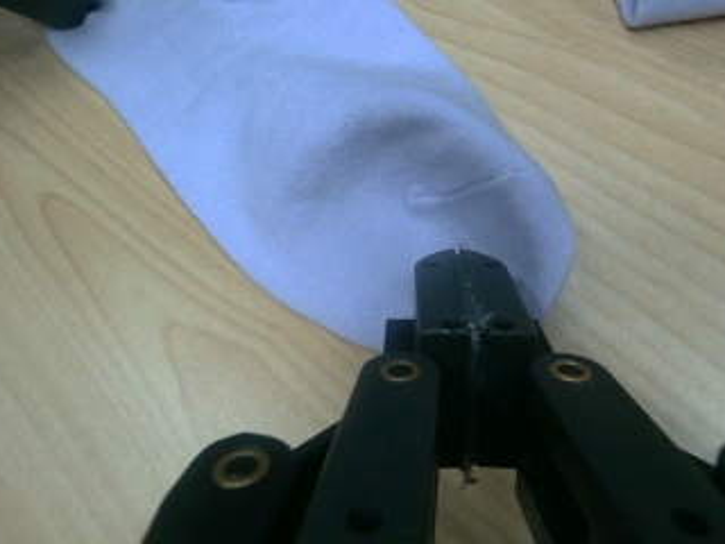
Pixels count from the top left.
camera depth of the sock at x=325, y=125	11 cm.
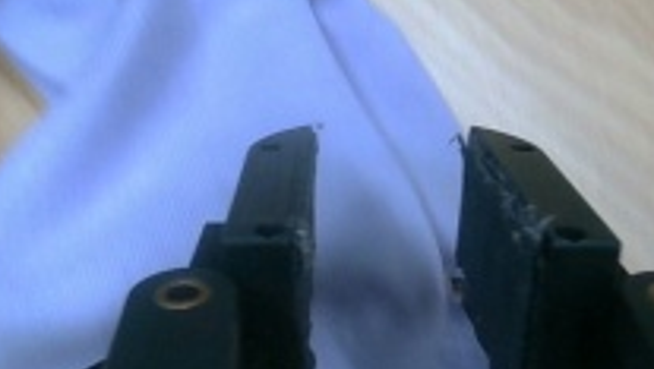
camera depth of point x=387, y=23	17 cm.
